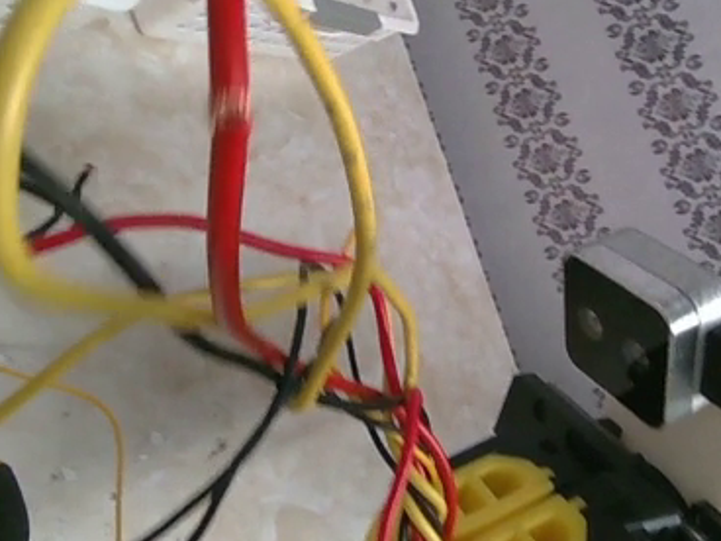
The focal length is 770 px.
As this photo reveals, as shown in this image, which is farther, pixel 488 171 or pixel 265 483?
pixel 488 171

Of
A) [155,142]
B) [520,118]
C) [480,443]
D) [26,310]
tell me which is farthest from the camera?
[520,118]

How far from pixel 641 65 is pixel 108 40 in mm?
497

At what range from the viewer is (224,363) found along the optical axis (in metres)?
0.407

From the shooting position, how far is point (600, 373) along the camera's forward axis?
217 mm

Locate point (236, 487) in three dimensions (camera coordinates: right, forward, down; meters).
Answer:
(-0.060, 0.388, 0.106)

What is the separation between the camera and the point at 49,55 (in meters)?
0.373

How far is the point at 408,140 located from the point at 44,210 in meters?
0.385

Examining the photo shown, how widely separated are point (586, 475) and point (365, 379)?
0.950ft

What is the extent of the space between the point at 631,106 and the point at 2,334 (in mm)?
588

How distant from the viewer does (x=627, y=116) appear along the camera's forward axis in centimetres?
71.1

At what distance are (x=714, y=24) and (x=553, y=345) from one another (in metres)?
0.338

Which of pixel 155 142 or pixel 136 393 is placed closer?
pixel 136 393

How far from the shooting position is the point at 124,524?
33.1 centimetres

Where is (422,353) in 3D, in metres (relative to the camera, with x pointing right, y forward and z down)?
(0.047, 0.581, 0.062)

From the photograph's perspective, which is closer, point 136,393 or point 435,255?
point 136,393

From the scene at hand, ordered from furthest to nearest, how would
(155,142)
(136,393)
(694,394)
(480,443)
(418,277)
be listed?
(418,277) → (155,142) → (136,393) → (480,443) → (694,394)

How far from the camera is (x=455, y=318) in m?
0.640

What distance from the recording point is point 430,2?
0.803 m

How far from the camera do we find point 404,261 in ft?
1.963

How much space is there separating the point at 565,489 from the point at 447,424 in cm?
36.5

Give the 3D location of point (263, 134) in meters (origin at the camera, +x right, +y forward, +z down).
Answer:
(-0.062, 0.498, -0.088)

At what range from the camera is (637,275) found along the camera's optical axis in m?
0.198
